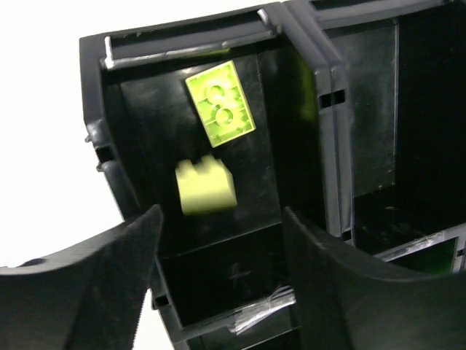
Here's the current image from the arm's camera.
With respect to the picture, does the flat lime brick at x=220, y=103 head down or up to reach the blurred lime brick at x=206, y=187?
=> down
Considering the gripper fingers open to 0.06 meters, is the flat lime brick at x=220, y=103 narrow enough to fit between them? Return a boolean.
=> true
